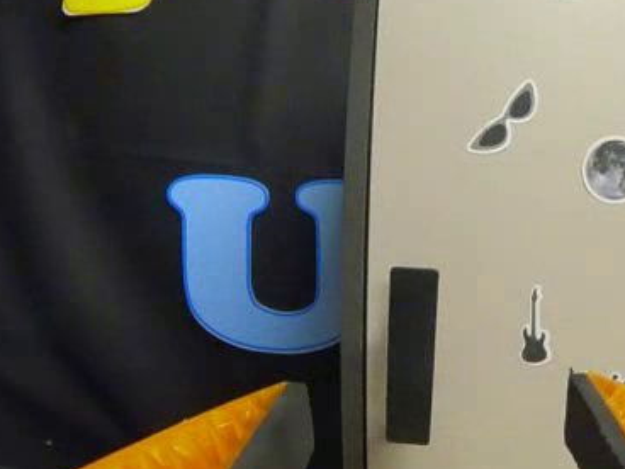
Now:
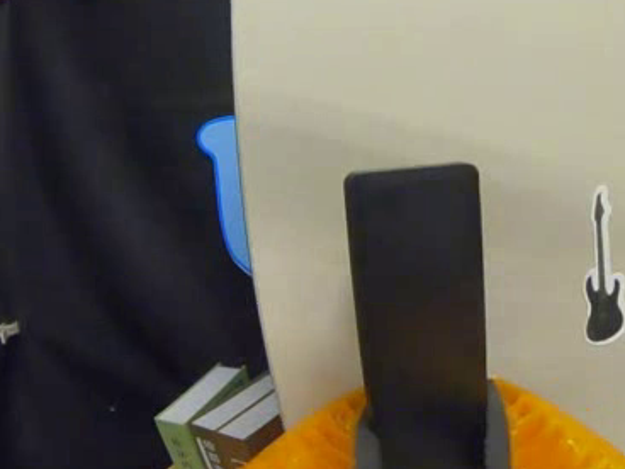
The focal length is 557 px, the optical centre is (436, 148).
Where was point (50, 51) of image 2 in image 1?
[17, 75]
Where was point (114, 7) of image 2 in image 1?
[92, 41]
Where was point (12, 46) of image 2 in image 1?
out of view
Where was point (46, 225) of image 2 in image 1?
[6, 248]
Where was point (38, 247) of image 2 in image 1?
out of view
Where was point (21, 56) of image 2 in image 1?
out of view
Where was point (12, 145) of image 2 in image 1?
out of view
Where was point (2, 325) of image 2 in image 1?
out of view
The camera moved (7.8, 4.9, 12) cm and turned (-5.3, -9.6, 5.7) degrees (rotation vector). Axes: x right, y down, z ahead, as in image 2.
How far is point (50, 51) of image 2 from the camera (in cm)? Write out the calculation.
In image 1: (17, 75)
Lens distortion: too large to triangulate
Depth ≈ 86.2 cm
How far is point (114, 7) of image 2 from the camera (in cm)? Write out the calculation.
In image 1: (92, 41)
Lens distortion: too large to triangulate
Depth ≈ 85.7 cm
